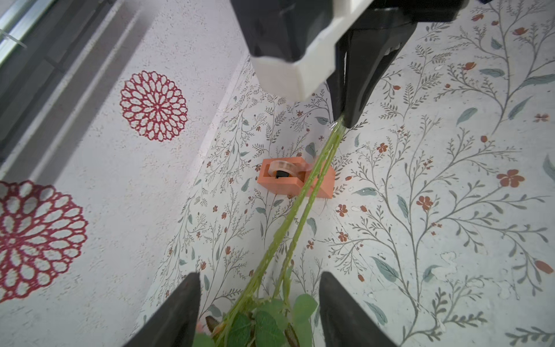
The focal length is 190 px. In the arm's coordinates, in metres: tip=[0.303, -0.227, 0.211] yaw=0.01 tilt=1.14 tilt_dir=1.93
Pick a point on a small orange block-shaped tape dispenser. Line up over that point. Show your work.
Small orange block-shaped tape dispenser: pixel (284, 186)
Spot straight below the gripper: (367, 291)
Error right in the image ~ -0.080 m
Error up in the image ~ 0.141 m
Image right, in the arm's axes = (cos(yaw), sin(yaw)) = (cos(0.01), sin(0.01)) = (1.000, 0.010)
Image up, in the arm's axes = (-sin(yaw), cos(yaw)) = (-0.010, 1.000)
Move = error right * image right + error up * image up = -0.080 * (1.000, 0.010) + 0.141 * (-0.010, 1.000) = (-0.081, 0.140) m
Goal = tip + move = (0.303, -0.227) + (-0.081, 0.140) = (0.222, -0.087) m
Distance to move = sqrt((-0.081)**2 + 0.140**2) = 0.162 m
Lined up before the move (within 0.02 m)? 0.162 >= 0.02, so no
